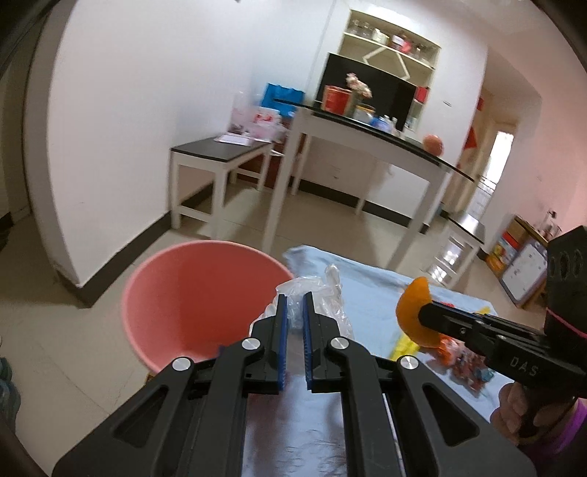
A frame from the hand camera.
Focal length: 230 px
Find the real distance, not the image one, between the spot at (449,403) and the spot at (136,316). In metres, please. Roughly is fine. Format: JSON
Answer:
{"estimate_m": 0.3}
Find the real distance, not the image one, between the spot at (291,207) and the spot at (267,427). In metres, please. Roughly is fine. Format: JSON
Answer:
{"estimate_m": 1.6}
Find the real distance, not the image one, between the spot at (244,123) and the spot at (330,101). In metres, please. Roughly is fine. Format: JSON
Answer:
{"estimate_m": 0.6}
